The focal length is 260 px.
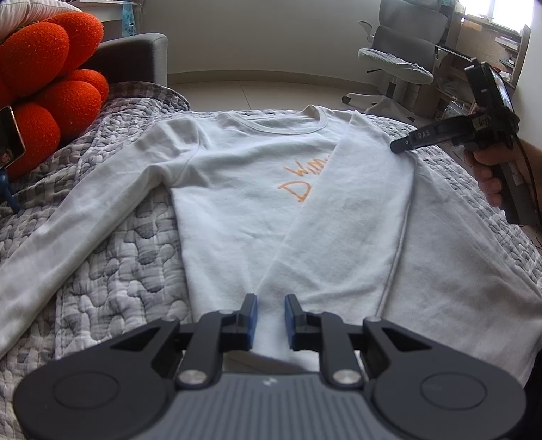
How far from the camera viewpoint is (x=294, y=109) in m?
1.558

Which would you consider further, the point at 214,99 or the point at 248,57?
the point at 248,57

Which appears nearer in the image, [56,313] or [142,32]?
[56,313]

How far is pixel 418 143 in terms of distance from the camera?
0.283 metres

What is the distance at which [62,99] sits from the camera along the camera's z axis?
28.8 centimetres

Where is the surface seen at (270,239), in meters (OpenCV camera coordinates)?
(0.000, 0.016, 0.212)

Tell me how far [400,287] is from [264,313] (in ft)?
0.378

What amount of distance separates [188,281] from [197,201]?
85mm

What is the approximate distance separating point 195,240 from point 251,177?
0.104 m

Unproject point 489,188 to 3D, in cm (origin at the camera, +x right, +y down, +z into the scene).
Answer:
(25.2, -4.2, 22.5)

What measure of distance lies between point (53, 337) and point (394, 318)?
10.48 inches

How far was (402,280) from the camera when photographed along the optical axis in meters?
0.197

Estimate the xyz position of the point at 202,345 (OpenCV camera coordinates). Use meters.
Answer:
(-0.021, 0.038, 0.071)

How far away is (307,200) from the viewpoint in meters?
0.247

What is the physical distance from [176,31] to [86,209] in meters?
1.999

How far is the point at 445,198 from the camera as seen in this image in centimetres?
29.5

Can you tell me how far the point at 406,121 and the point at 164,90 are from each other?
5.243ft

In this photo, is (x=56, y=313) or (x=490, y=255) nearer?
(x=56, y=313)

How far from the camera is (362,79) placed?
2.099 m

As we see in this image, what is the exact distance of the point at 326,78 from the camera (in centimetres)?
204.7

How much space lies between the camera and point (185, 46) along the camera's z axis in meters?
1.627

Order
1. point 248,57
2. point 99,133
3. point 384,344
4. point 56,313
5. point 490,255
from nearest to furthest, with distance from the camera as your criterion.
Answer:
point 384,344 < point 56,313 < point 490,255 < point 99,133 < point 248,57

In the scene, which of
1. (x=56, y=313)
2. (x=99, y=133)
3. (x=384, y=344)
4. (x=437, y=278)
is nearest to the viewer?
(x=384, y=344)
